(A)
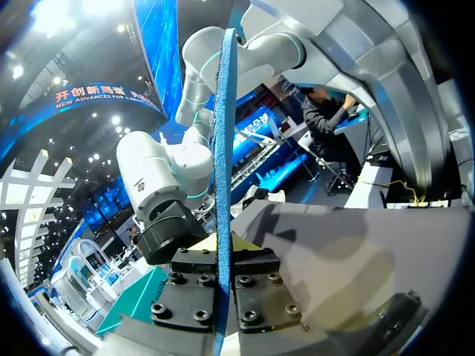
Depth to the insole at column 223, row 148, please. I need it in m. 0.070
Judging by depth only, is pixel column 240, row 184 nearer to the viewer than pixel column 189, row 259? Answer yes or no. no
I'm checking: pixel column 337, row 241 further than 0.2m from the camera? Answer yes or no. yes
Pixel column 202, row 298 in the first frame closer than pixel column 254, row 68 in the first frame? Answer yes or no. yes
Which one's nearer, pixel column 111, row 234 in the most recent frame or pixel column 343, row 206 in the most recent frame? pixel column 343, row 206 in the most recent frame
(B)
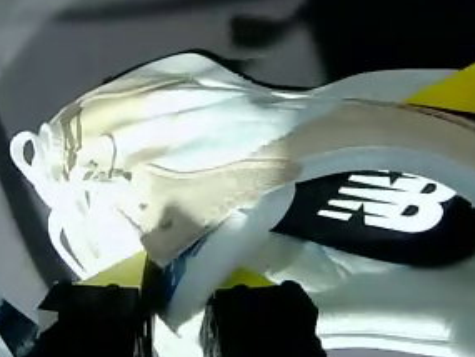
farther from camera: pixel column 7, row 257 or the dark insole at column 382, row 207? pixel column 7, row 257
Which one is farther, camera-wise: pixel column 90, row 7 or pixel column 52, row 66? pixel column 52, row 66
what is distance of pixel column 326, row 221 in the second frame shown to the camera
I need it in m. 0.151
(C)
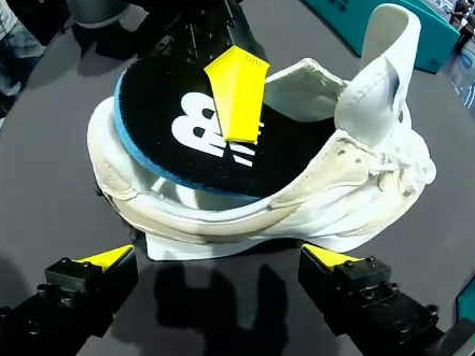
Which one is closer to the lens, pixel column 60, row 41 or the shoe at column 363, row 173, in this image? shoe at column 363, row 173
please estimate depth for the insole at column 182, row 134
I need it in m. 0.083
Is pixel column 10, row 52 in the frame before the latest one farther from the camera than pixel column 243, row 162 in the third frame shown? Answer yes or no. yes
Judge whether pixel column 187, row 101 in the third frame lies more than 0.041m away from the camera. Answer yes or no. yes
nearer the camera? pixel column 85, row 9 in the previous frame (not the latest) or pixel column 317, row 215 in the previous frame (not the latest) pixel column 317, row 215 in the previous frame (not the latest)
